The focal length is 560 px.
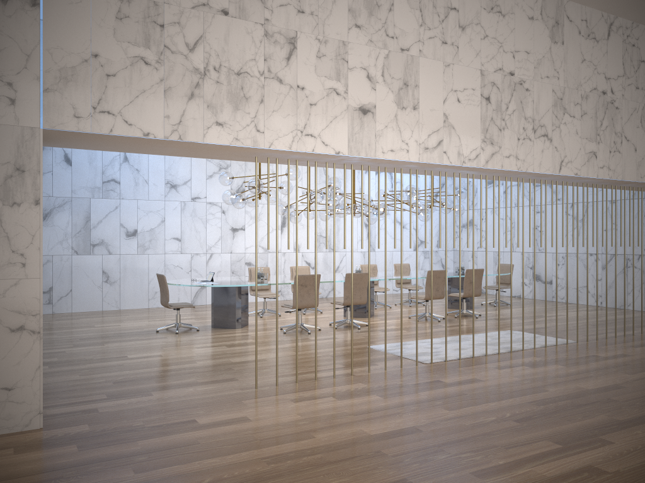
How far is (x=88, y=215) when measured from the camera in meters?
12.3

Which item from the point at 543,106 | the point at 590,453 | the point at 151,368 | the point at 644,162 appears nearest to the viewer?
the point at 590,453

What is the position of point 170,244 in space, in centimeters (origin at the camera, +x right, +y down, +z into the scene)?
(-358, 7, 1314)

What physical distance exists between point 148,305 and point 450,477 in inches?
410

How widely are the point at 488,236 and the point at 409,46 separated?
35.1 feet

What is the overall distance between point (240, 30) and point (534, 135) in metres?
4.31

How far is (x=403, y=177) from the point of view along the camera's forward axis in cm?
1655

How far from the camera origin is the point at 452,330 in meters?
9.71

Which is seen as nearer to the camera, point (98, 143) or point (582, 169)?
point (98, 143)

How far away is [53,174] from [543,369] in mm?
10303

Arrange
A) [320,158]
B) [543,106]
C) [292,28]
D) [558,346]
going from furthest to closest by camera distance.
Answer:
[558,346] > [543,106] > [320,158] > [292,28]

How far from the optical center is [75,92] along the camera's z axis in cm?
477

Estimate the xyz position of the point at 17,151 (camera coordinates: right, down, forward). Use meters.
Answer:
(-2.48, -0.73, 4.55)

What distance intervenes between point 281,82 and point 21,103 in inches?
94.5

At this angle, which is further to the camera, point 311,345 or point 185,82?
point 311,345

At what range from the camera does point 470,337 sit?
889cm

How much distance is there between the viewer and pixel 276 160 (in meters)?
6.01

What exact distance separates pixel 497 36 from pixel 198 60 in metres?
4.09

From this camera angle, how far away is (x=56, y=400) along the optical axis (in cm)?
546

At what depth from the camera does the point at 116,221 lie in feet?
41.1

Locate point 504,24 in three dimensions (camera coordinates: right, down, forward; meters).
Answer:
(2.40, -2.85, 7.34)

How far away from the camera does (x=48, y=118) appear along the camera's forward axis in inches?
184
